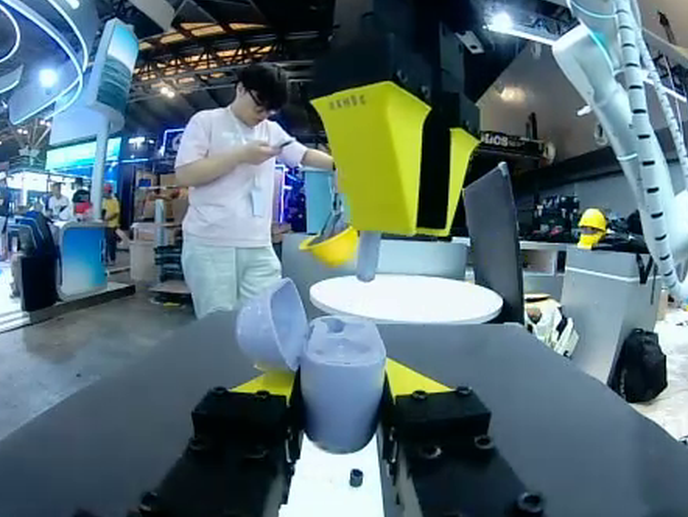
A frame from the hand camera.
(1) please estimate depth for the lavender case near x=343, y=363
Solution: around 8.9 cm
(2) How far is the spot at pixel x=101, y=212 located from the lavender case near x=343, y=363?
Solution: around 390.1 cm
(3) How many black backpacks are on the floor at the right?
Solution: There is one black backpack.
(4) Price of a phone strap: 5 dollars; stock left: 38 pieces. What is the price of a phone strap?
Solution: 5 dollars
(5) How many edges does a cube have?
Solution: 12 edges
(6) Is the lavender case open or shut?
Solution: Open
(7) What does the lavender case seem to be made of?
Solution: Plastic
